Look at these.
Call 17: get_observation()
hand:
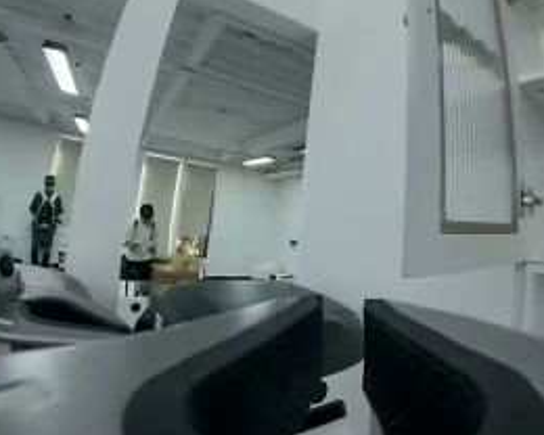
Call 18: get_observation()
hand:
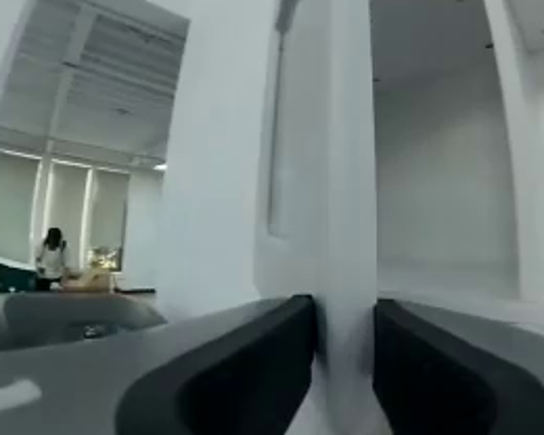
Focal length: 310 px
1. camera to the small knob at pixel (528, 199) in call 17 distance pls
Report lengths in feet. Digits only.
1.3
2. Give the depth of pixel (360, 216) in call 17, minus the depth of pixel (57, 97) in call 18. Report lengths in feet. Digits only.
-5.6
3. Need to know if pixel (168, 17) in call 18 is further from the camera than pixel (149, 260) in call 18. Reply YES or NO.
NO
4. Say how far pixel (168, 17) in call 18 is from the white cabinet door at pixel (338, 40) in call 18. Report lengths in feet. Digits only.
5.6
